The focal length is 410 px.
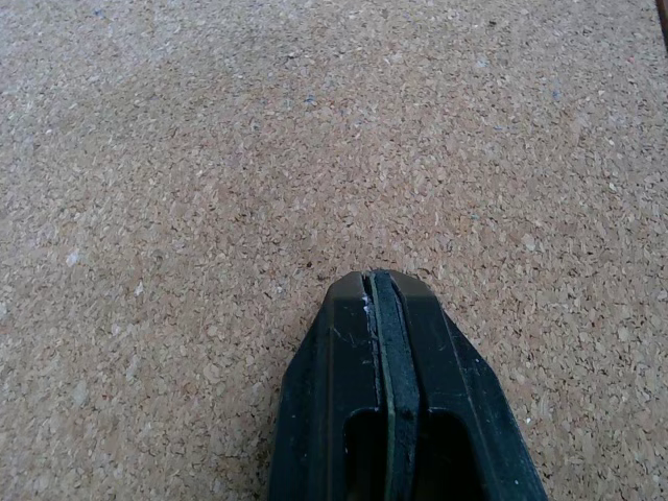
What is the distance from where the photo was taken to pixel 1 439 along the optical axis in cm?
9.7

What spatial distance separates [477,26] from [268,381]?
13.8 cm

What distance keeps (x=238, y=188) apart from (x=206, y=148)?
0.065 feet

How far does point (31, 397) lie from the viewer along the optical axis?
101 millimetres

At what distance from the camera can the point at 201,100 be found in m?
0.139

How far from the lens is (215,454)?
0.092 m

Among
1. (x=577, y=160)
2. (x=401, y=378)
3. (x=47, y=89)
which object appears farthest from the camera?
(x=47, y=89)

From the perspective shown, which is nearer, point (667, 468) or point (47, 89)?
point (667, 468)

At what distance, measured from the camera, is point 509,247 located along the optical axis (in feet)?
0.355

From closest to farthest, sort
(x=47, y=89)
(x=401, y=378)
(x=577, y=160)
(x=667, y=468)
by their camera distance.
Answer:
(x=401, y=378) → (x=667, y=468) → (x=577, y=160) → (x=47, y=89)

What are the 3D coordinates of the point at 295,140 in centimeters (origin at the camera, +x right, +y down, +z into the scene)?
(-1.2, -3.5, 12.9)

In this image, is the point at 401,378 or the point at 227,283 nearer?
the point at 401,378

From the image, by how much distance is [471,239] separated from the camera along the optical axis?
0.362 feet

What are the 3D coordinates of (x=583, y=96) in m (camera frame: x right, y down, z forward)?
(0.079, -0.049, 0.128)

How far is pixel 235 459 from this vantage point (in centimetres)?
9.2

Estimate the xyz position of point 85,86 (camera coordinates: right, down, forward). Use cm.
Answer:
(-9.0, -6.0, 14.7)

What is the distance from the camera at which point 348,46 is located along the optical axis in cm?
14.5

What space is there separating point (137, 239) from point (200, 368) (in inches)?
1.73

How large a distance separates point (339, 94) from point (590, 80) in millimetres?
81

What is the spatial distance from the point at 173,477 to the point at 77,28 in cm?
16.9

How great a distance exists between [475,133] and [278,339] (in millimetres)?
85

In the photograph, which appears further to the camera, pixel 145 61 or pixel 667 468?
pixel 145 61

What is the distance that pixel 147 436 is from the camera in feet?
0.312
